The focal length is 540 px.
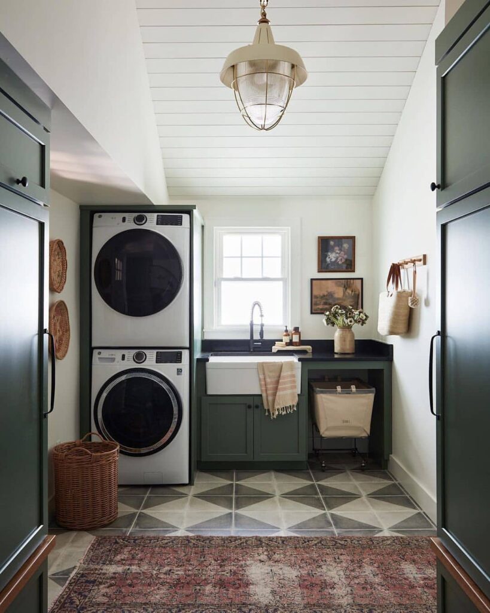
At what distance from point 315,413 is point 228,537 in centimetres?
151

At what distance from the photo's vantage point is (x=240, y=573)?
2.74 meters

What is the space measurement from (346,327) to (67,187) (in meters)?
2.53

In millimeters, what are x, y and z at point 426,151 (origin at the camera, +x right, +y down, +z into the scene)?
(1176, -1000, 3498)

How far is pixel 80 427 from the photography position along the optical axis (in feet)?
13.2

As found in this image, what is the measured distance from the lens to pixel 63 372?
12.1 feet

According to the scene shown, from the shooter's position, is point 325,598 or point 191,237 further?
point 191,237

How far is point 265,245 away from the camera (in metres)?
5.01

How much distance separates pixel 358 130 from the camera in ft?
13.7

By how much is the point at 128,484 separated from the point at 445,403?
2.86 metres

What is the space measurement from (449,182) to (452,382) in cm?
66

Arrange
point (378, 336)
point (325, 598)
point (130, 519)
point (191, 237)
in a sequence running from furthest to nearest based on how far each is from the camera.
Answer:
point (378, 336) > point (191, 237) > point (130, 519) > point (325, 598)

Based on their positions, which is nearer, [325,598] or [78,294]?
[325,598]

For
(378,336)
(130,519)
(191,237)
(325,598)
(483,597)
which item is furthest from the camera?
(378,336)

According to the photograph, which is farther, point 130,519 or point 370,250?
point 370,250

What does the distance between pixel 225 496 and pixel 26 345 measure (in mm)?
2394

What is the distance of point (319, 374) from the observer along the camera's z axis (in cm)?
495

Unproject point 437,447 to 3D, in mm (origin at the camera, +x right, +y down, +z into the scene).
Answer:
(681, 498, 1913)

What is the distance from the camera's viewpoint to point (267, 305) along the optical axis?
4.99 m

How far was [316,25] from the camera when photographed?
3.41m

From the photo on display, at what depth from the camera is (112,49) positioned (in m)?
2.80

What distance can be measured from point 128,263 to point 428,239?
2108 mm

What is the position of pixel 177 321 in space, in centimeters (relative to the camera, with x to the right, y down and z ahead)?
(-50, 11, 403)
